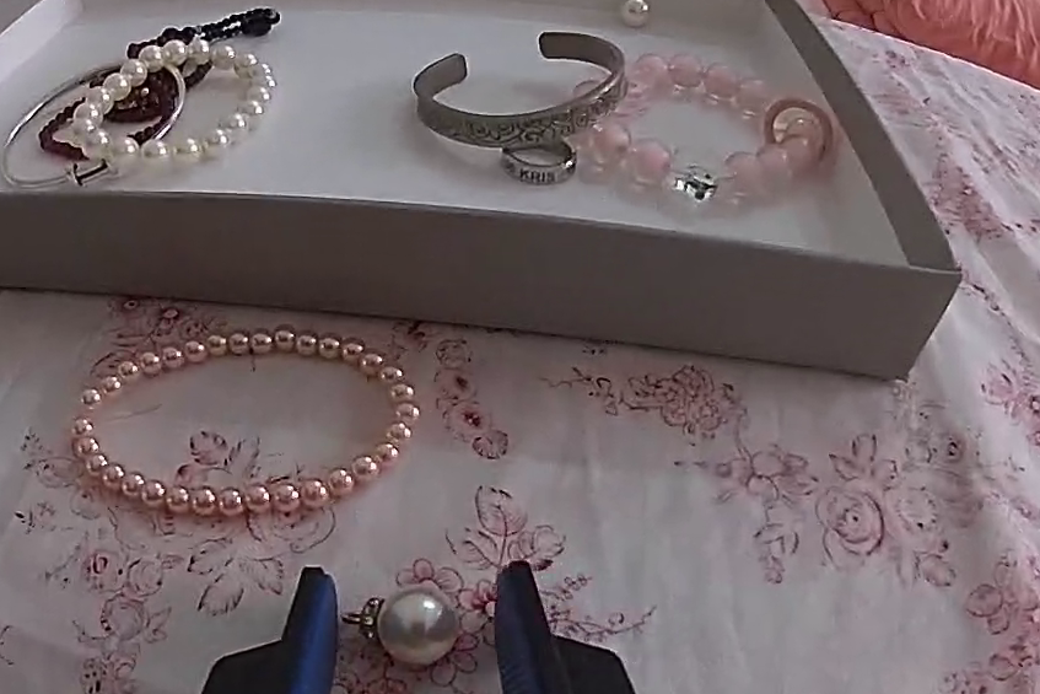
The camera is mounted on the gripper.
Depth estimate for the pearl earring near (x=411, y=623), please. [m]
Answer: 0.117
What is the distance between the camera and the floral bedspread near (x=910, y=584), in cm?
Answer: 12.6
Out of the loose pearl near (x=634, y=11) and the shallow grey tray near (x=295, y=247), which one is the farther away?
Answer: loose pearl
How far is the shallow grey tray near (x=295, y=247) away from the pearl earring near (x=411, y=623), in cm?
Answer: 8.2
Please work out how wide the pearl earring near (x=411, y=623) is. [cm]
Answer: 1.4
